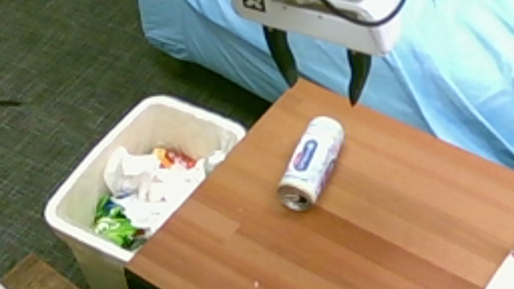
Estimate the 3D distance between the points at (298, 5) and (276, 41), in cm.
8.3
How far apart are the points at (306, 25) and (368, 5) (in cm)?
10.1
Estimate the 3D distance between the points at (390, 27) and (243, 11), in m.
0.185
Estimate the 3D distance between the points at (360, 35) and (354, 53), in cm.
3.8
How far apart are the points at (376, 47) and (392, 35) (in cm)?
2.1
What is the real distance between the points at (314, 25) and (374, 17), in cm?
8.8
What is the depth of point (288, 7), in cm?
87.7
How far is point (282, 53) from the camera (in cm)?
94.9
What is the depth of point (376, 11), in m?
0.802
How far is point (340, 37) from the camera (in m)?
0.863
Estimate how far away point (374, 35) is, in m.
0.831
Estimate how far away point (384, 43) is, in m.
0.830
